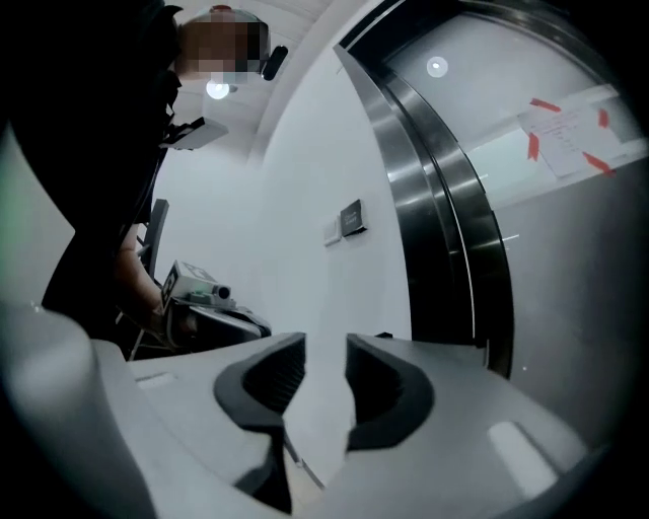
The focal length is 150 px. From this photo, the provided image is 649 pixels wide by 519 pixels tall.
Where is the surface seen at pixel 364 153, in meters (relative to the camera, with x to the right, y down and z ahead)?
(0.127, -0.340, 0.431)

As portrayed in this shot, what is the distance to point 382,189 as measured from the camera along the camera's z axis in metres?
0.36

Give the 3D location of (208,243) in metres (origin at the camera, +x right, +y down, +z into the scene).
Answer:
(-1.785, -0.227, 2.005)

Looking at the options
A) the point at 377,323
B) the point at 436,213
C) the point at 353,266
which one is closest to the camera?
the point at 436,213

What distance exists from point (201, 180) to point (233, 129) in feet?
5.10

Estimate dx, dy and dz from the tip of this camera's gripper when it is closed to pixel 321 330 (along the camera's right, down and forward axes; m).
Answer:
(-0.005, 0.208, 0.416)

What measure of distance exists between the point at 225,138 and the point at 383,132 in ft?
12.10

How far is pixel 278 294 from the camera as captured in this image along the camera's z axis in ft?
2.95

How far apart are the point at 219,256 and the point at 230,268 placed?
25.4cm

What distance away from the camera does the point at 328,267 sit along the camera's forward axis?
0.53 metres

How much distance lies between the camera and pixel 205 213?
2.03 metres

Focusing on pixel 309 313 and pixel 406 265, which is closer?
pixel 406 265

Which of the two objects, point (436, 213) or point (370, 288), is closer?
point (436, 213)

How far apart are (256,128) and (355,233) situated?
4.17 meters

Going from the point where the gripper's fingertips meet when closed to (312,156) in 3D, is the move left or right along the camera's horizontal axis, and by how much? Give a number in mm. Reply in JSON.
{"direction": "left", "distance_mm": 60}

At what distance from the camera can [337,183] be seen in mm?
535

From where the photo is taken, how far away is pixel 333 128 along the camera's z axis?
0.61 meters

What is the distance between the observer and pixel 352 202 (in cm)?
46.2

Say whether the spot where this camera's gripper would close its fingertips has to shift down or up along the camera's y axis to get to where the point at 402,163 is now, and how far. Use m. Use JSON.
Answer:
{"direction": "up", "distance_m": 0.253}

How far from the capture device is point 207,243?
199.8 cm

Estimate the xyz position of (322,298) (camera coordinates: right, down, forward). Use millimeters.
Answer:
(-9, 143, 537)

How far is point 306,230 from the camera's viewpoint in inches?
26.84

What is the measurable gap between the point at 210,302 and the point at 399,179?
0.40 metres

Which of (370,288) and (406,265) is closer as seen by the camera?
(406,265)

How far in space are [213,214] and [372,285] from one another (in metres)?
2.69

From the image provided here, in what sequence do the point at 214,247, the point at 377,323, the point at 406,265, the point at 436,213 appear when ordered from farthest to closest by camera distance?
the point at 214,247, the point at 377,323, the point at 406,265, the point at 436,213

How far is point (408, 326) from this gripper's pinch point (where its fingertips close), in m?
0.26
